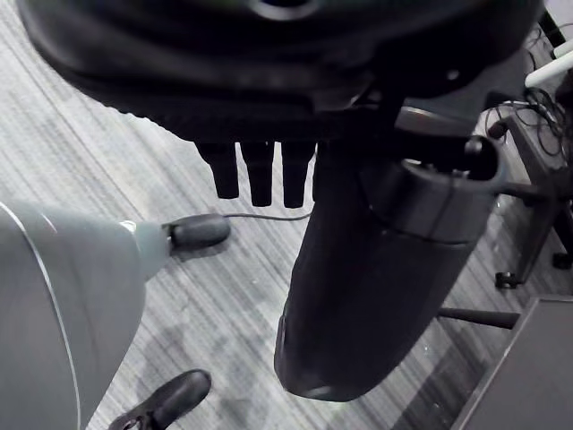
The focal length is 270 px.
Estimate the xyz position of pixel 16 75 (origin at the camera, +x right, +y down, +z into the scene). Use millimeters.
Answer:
(-564, -298, 527)

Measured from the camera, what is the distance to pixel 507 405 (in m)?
0.421

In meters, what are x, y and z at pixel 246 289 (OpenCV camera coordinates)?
(-0.120, 0.145, 0.611)

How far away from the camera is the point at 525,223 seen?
40.26 inches

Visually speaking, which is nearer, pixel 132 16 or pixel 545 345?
pixel 132 16

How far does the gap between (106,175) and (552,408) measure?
2.805 feet

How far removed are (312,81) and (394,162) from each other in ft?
0.076

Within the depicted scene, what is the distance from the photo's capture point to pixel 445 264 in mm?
63

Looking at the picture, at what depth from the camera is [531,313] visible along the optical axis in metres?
0.524

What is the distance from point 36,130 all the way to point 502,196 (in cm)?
134.1

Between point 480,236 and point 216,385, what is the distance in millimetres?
642

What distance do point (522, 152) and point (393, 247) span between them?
118.5cm

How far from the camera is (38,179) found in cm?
51.8

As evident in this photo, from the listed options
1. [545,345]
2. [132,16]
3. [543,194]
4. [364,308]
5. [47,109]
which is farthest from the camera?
[543,194]

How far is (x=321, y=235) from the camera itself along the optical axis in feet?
0.225

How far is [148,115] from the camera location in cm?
5.8

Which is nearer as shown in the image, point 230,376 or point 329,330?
point 329,330

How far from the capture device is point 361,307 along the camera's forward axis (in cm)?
7.1

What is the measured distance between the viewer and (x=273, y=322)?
62.2 cm

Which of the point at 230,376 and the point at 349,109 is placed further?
the point at 230,376

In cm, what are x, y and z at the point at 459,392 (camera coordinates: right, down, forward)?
(45.3, 47.4, 76.9)

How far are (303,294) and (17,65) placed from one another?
0.801 m

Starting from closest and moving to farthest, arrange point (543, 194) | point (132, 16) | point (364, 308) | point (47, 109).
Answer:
point (132, 16) < point (364, 308) < point (47, 109) < point (543, 194)
